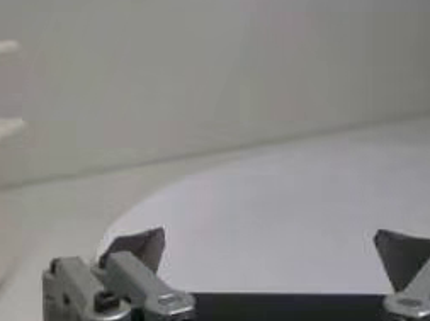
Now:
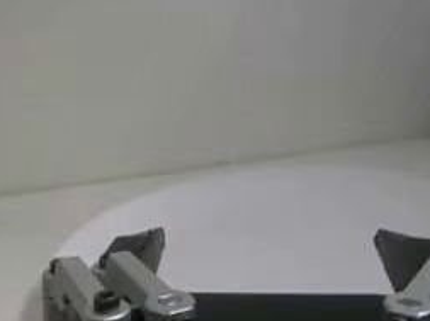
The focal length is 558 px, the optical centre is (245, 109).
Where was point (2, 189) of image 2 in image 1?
[55, 173]
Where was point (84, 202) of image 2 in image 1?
[131, 184]
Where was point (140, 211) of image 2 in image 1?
[183, 193]
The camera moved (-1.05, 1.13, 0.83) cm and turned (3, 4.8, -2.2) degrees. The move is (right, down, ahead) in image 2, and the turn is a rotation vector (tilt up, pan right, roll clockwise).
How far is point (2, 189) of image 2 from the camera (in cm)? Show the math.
Match in image 1: (55, 173)
Lens distortion: small
Corrected for the turn = (55, 173) rotated by (-3, -4.8, 2.2) degrees = (-3, 197)
Shift in y = 197 - 189 = 8 px, too small to triangulate
Estimated depth ≈ 70.4 cm
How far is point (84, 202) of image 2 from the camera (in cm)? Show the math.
Match in image 1: (131, 184)
Lens distortion: small
Corrected for the turn = (131, 184) rotated by (-3, -4.8, 2.2) degrees = (77, 210)
Shift in y = 210 - 202 = 8 px, too small to triangulate
Estimated depth ≈ 64.6 cm
